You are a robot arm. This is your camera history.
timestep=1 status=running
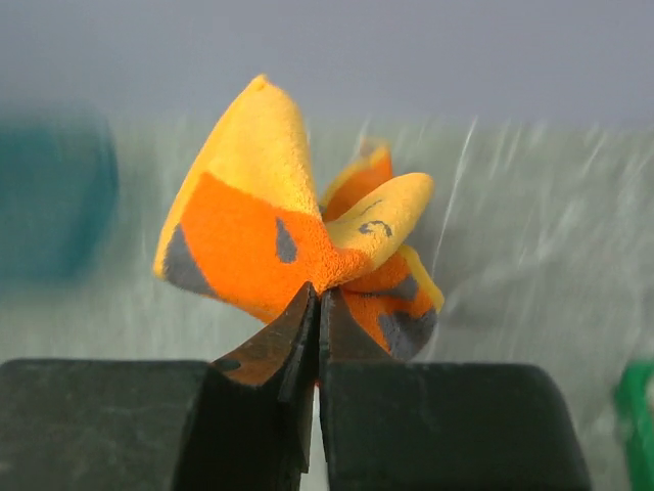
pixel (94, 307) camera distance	20.1 inches
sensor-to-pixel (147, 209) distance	22.6 inches
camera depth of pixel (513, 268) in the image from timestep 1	19.0 inches
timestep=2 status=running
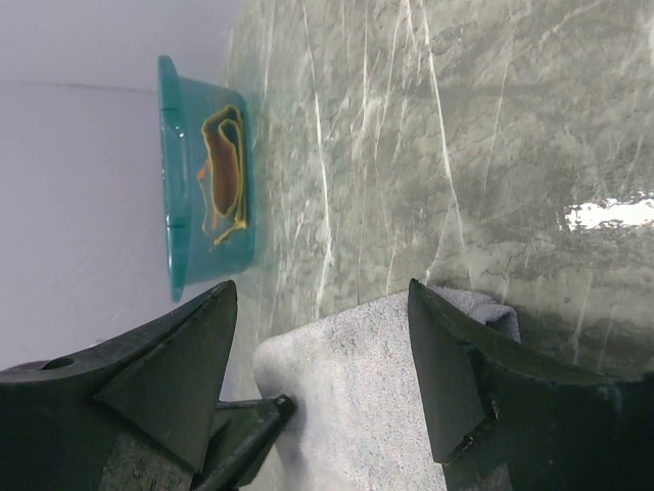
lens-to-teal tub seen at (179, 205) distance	14.0 inches
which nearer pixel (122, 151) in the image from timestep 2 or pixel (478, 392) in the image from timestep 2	pixel (478, 392) in the image from timestep 2
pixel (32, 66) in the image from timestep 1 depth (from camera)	21.2 inches
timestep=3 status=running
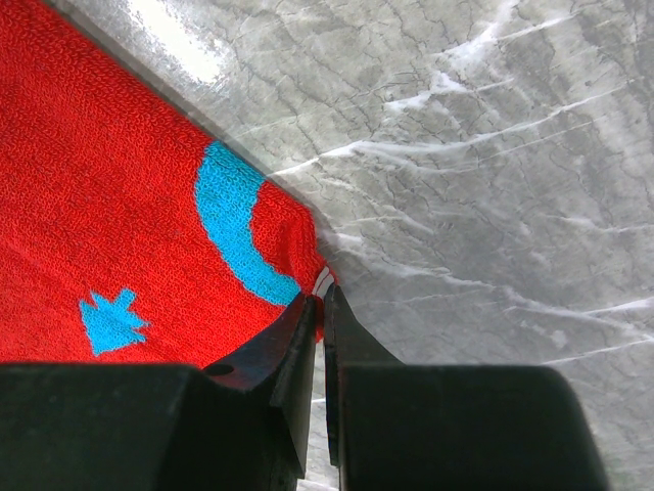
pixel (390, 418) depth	1.2 inches
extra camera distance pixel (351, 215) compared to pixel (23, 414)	4.0 inches
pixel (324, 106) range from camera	4.6 inches
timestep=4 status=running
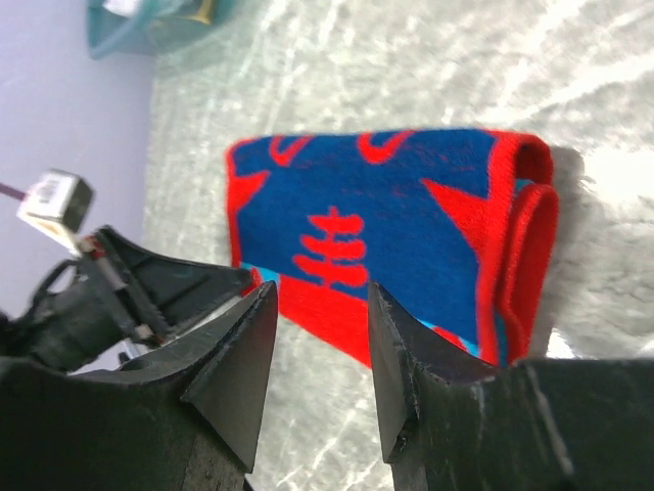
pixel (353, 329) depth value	9.6 inches
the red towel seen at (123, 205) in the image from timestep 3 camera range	5.3 inches
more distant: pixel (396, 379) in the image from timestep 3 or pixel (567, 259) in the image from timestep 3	pixel (567, 259) in the image from timestep 3
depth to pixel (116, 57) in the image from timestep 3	4.6 inches
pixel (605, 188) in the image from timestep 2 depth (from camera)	3.4 inches
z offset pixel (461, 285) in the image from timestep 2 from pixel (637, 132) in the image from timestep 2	2.0 inches
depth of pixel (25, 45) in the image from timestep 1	20.1 inches
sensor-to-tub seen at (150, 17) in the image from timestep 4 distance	14.1 inches
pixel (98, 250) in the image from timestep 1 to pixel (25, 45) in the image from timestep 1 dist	10.9 inches
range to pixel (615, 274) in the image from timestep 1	18.4 inches
